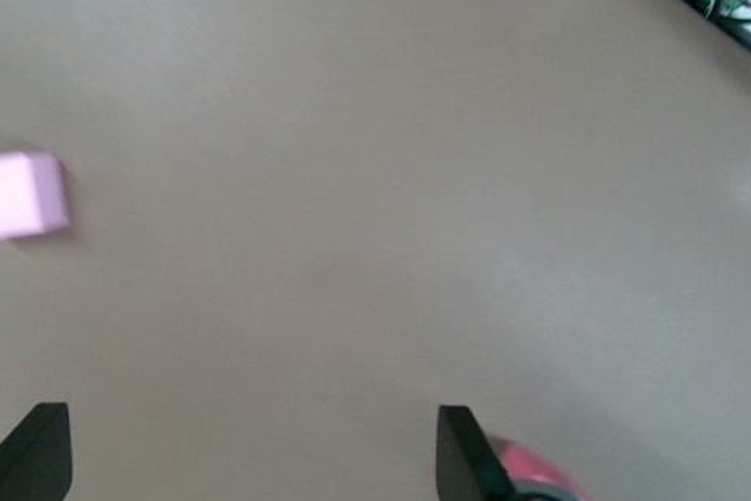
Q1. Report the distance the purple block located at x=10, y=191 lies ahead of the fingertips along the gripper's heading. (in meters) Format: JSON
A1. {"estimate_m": 0.343}

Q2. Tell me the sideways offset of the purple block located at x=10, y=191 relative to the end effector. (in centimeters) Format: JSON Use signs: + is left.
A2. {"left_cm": 21.9}

